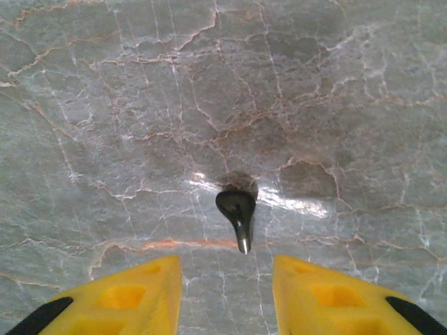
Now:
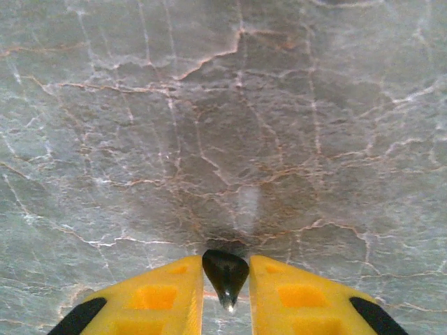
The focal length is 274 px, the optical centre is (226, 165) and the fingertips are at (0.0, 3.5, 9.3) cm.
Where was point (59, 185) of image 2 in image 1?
[96, 144]
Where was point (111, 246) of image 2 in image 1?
[132, 198]
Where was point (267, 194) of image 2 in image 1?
[248, 137]
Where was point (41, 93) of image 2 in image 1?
[88, 70]
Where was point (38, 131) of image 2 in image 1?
[84, 100]
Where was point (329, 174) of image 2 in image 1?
[292, 114]
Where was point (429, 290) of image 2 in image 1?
[399, 224]
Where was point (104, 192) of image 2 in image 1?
[128, 147]
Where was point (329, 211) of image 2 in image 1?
[298, 149]
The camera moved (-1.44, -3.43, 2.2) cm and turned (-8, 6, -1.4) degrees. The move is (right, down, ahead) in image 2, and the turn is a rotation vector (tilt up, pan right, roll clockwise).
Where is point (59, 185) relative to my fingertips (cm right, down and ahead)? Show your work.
Match in image 1: (96, 144)
Lens distortion: small
Without the rotation = (96, 144) rotated by (8, -6, 1.4) degrees = (56, 99)
Shift in y = 99 - 185 = -86 px
Pixels from centre = 99 - 165 = -66 px
Depth = (focal length * move down - pixels from centre * move ahead) / shift = (274 * (-3.43) - (-66) * 2.2) / (-86) = (-939.82 - (-145.2)) / (-86) = -794.62 / (-86) = 9.2 cm
Right of the camera = (x - centre x) * depth / focal length = (59 - 226) * 9.2 / 274 = -5.6 cm
Down from the camera = (y - centre y) * depth / focal length = (185 - 165) * 9.2 / 274 = 0.7 cm
From the fingertips = (right, down, depth) - fingertips = (-5.6, 0.7, 9.2) - (0.0, 3.5, 9.3) = (-5.6, -2.8, -0.1) cm
Between the fingers? no
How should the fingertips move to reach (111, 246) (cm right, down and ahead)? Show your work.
Match in image 1: (132, 198)
Lens distortion: small
Without the rotation = (132, 198) rotated by (8, -6, 1.4) degrees = (99, 157)
Shift in y = 157 - 246 = -89 px
Pixels from centre = 157 - 165 = -8 px
Depth = (focal length * move down - pixels from centre * move ahead) / shift = (274 * (-3.43) - (-8) * 2.2) / (-89) = (-939.82 - (-17.6)) / (-89) = -922.22 / (-89) = 10.4 cm
Right of the camera = (x - centre x) * depth / focal length = (111 - 226) * 10.4 / 274 = -4.4 cm
Down from the camera = (y - centre y) * depth / focal length = (246 - 165) * 10.4 / 274 = 3.1 cm
From the fingertips = (right, down, depth) - fingertips = (-4.4, 3.1, 10.4) - (0.0, 3.5, 9.3) = (-4.4, -0.4, 1.1) cm
Between the fingers? maybe
